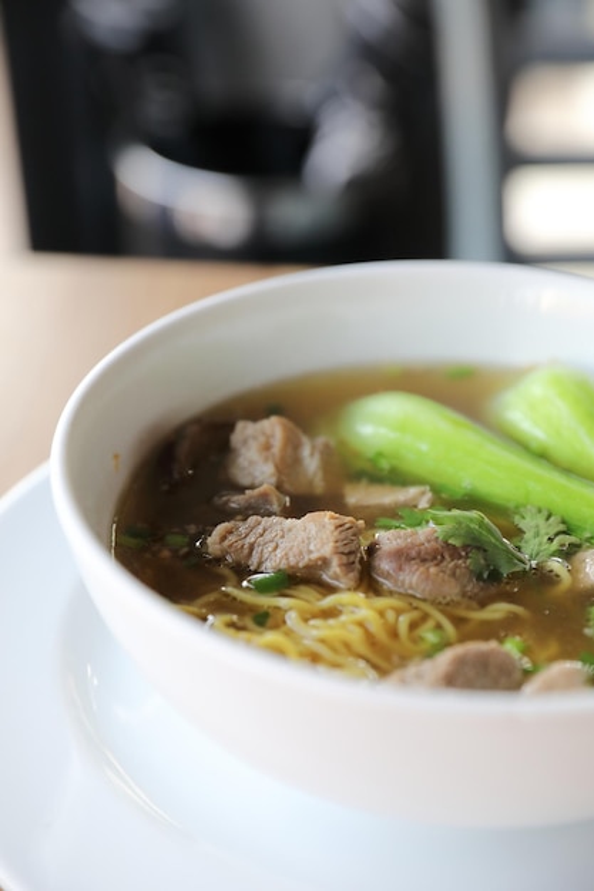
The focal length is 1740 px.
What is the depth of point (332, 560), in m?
0.414
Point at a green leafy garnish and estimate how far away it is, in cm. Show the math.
Pixel: (467, 535)
Edges: (402, 508), (529, 567)
Size in pixels = sqrt((529 - 402)^2 + (567 - 508)^2) = 140 px
Physical size ≈ 3.4 cm
Distance = focal length * physical size / size in pixels = 1740 * 3.4 / 140 = 42.3 cm
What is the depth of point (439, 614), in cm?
40.8
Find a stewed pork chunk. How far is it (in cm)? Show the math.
Pixel: (294, 545)
Edges: (207, 540), (361, 552)
Size in pixels = sqrt((361 - 207)^2 + (552 - 540)^2) = 154 px
Physical size ≈ 3.7 cm
Distance = focal length * physical size / size in pixels = 1740 * 3.7 / 154 = 41.8 cm
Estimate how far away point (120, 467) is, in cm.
44.1
